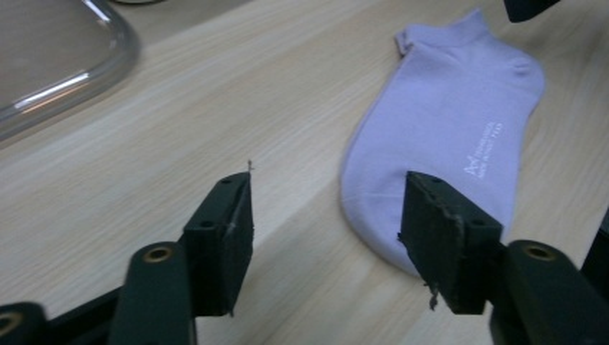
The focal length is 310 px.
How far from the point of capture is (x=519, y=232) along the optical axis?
6.00 inches

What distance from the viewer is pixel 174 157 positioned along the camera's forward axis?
0.14 meters

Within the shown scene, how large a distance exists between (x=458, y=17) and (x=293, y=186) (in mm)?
209

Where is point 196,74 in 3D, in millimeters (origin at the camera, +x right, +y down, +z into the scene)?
(-59, -54, 170)

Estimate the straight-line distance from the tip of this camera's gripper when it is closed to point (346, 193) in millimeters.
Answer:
35

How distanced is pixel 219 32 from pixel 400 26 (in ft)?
0.42

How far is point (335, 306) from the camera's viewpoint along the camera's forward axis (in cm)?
12.0

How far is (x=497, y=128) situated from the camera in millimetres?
188

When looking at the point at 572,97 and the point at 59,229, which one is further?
the point at 572,97

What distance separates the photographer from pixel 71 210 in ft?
0.40

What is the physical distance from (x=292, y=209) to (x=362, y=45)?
0.427ft

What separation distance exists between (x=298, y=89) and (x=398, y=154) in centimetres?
6.6

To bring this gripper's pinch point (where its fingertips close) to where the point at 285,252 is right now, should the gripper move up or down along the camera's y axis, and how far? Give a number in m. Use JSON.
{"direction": "down", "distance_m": 0.025}

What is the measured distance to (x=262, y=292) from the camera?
11.8 centimetres

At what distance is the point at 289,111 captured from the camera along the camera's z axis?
167 millimetres

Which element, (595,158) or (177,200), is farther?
(595,158)

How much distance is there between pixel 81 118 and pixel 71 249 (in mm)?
63

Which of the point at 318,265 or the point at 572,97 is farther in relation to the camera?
the point at 572,97

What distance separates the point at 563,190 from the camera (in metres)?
0.17

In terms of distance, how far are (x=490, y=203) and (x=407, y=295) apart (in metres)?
0.07

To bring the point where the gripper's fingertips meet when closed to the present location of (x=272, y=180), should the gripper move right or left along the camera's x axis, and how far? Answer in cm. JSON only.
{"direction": "left", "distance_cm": 2.5}

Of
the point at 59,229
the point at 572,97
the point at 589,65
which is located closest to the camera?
the point at 59,229

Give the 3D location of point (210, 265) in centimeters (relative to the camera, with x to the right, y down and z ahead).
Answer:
(-2.0, 2.0, 6.6)

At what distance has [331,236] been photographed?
0.14 meters

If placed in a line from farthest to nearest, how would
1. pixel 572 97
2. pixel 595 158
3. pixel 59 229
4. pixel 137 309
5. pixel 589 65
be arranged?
pixel 589 65
pixel 572 97
pixel 595 158
pixel 59 229
pixel 137 309

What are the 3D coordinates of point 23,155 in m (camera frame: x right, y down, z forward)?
(-0.118, -0.007, 0.130)

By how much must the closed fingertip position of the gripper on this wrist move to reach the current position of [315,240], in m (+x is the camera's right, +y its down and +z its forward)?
(-0.005, 0.021, 0.019)
